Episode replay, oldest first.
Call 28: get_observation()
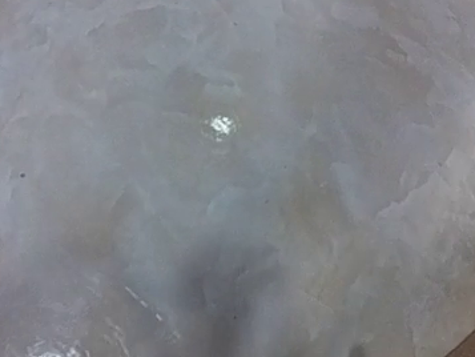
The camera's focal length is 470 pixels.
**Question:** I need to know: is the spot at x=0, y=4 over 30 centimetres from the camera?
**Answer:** No

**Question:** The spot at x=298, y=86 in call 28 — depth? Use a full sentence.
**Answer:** The depth of the spot at x=298, y=86 in call 28 is 18.6 centimetres.

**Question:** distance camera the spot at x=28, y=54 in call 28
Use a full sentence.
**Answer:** Looking through the camera, the spot at x=28, y=54 in call 28 is about 16.6 centimetres away.

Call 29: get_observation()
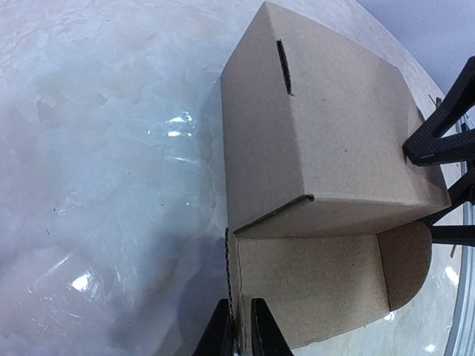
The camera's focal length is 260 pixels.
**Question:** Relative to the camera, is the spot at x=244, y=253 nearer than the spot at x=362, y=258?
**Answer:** Yes

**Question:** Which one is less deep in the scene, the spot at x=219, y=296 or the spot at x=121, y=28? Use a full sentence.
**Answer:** In the comparison between the spot at x=219, y=296 and the spot at x=121, y=28, the closer to the camera is the spot at x=219, y=296.

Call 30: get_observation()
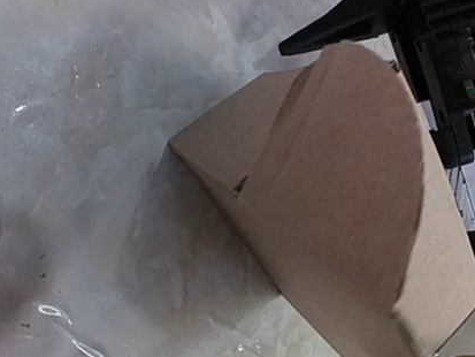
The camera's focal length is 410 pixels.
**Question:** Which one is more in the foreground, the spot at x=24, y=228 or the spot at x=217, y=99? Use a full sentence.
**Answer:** Out of the spot at x=24, y=228 and the spot at x=217, y=99, closest to the camera is the spot at x=24, y=228.

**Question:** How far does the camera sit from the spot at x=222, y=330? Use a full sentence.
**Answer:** In this image, the depth of the spot at x=222, y=330 is roughly 19.3 centimetres.

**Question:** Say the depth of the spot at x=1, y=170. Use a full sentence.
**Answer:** The estimated depth of the spot at x=1, y=170 from the camera is 13.2 centimetres.

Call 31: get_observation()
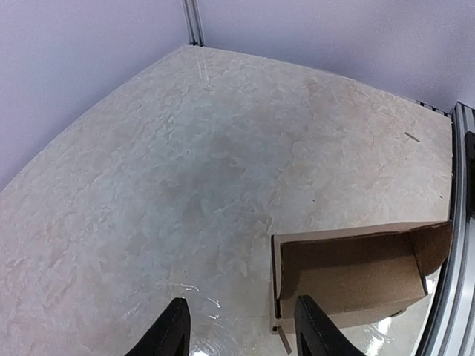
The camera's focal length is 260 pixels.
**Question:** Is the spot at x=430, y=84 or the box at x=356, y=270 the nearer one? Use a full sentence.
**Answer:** Of the spot at x=430, y=84 and the box at x=356, y=270, the lower depth value goes to the box at x=356, y=270.

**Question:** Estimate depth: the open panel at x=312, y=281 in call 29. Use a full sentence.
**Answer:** The image puts the open panel at x=312, y=281 in call 29 at a depth of 12.5 centimetres.

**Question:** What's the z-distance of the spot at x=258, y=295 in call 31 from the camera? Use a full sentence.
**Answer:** The spot at x=258, y=295 in call 31 has a depth from the camera of 25.2 centimetres.

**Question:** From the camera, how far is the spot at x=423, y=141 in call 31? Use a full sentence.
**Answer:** The spot at x=423, y=141 in call 31 has a depth from the camera of 36.0 centimetres.

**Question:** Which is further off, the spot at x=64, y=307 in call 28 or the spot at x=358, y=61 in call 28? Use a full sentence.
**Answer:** Of the pair the spot at x=64, y=307 in call 28 and the spot at x=358, y=61 in call 28, the one farther out is the spot at x=358, y=61 in call 28.

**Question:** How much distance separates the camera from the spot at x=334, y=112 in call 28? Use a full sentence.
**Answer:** By my estimate, the spot at x=334, y=112 in call 28 is 18.6 centimetres from the camera.

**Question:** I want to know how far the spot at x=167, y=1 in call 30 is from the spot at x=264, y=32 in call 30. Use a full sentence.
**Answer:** The vector from the spot at x=167, y=1 in call 30 to the spot at x=264, y=32 in call 30 has a length of 8.4 centimetres.

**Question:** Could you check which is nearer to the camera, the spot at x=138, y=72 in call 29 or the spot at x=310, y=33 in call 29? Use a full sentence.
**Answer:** Comparing the spot at x=138, y=72 in call 29 with the spot at x=310, y=33 in call 29, the nearer to the camera is the spot at x=310, y=33 in call 29.

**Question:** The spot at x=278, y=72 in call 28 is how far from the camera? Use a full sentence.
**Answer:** The spot at x=278, y=72 in call 28 appears at a camera distance of 18.6 centimetres.

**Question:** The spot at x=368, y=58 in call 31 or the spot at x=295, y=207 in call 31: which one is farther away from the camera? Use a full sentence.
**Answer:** Comparing the spot at x=368, y=58 in call 31 with the spot at x=295, y=207 in call 31, the object at greater depth is the spot at x=368, y=58 in call 31.

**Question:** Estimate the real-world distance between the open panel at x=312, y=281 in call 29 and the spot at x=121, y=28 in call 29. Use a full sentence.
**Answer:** A string stretched from the open panel at x=312, y=281 in call 29 to the spot at x=121, y=28 in call 29 would measure 19.5 centimetres.

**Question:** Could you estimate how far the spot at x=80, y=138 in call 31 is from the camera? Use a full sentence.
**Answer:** The distance from the camera to the spot at x=80, y=138 in call 31 is 45.6 centimetres.

